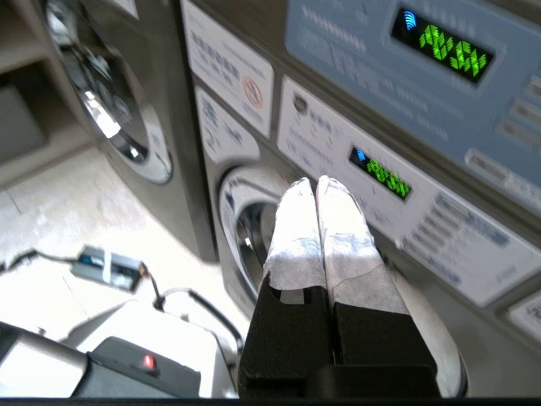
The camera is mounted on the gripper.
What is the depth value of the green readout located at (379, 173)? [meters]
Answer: about 0.342 meters
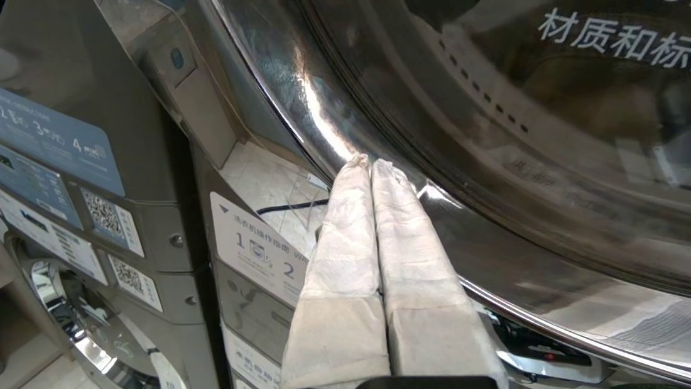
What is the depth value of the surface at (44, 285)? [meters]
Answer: about 0.894 meters
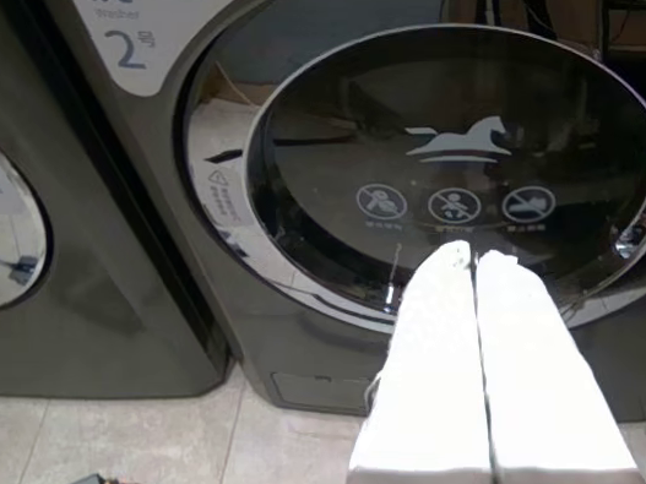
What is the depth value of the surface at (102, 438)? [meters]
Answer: about 1.346 meters
